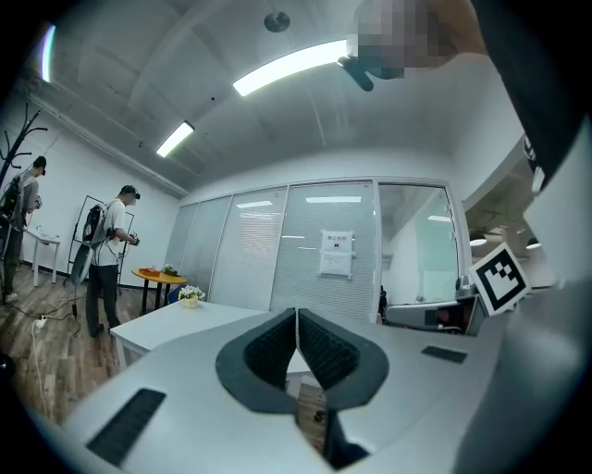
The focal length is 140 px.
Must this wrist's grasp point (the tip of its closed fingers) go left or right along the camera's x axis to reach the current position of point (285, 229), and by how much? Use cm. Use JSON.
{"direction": "left", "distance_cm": 13.6}

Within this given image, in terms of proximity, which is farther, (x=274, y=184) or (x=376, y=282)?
(x=274, y=184)

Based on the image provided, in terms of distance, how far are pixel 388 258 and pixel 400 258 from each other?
0.203 metres

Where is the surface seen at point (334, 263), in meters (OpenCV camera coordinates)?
(0.404, 0.270, 1.414)

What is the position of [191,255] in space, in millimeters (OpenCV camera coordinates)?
(-2126, 356, 2450)

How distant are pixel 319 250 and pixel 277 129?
2.398 meters

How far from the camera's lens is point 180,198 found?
343.7 centimetres

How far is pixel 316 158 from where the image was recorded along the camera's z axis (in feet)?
6.216

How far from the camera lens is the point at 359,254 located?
4.443ft

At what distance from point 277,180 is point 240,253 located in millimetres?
1211

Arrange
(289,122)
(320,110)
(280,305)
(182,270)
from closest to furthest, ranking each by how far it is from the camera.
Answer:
(280,305) < (320,110) < (289,122) < (182,270)

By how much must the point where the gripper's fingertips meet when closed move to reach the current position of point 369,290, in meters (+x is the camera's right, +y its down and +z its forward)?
(0.716, 0.463, 1.119)

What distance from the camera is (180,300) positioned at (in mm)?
1031

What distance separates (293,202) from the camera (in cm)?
181.3

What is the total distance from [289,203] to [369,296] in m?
1.444

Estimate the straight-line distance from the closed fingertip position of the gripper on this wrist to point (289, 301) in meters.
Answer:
1.524

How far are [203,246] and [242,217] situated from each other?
3.456 feet

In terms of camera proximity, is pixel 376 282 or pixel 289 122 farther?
pixel 289 122

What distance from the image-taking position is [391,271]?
7.051ft

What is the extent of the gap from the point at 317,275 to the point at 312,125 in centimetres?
249.8

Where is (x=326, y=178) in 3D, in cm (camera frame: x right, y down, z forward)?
(39.6, -77.3, 171.5)

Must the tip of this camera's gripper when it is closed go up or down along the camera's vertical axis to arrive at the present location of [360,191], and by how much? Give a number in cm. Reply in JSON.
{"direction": "up", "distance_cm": 60.2}

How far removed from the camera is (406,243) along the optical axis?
2.053 meters

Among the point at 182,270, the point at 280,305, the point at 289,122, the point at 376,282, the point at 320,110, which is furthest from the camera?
the point at 182,270

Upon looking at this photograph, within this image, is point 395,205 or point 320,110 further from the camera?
point 395,205

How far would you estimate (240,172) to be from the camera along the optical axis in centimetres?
249.3

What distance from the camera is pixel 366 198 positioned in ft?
4.828
